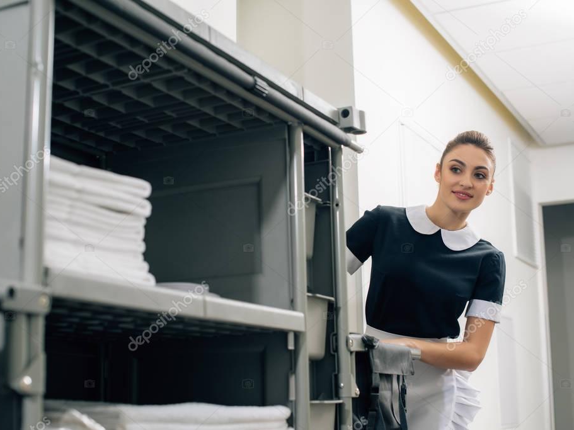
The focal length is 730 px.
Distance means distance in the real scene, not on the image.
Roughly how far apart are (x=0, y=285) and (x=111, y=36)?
1.36 feet

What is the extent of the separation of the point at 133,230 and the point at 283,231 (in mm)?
369

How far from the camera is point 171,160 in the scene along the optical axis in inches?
60.5

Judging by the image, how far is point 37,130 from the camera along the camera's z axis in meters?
0.88

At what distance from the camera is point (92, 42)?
106 centimetres

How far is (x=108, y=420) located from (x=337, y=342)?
58 cm

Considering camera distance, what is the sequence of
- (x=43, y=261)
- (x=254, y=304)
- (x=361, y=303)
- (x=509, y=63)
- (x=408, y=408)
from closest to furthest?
1. (x=43, y=261)
2. (x=254, y=304)
3. (x=408, y=408)
4. (x=361, y=303)
5. (x=509, y=63)

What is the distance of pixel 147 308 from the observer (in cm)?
99

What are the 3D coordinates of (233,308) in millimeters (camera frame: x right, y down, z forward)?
(-84, 147, 1158)

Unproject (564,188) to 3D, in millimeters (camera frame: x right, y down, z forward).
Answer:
(2028, -194, 5348)

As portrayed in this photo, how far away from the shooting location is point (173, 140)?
1527mm

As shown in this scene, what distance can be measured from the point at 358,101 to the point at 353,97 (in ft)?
0.11

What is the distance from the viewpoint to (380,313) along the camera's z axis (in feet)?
6.76

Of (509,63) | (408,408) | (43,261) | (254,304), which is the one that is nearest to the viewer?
(43,261)

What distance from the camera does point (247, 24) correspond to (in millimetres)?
2953

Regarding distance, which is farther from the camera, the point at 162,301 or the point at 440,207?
the point at 440,207

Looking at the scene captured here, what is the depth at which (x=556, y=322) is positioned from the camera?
5.84 meters

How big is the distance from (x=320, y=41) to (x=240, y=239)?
58.4 inches

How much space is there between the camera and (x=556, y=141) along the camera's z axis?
530cm

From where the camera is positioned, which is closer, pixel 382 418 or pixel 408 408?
pixel 382 418

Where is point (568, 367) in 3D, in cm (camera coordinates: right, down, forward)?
(221, 120, 574)

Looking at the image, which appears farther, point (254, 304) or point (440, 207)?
point (440, 207)

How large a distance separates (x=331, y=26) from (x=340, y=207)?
135cm
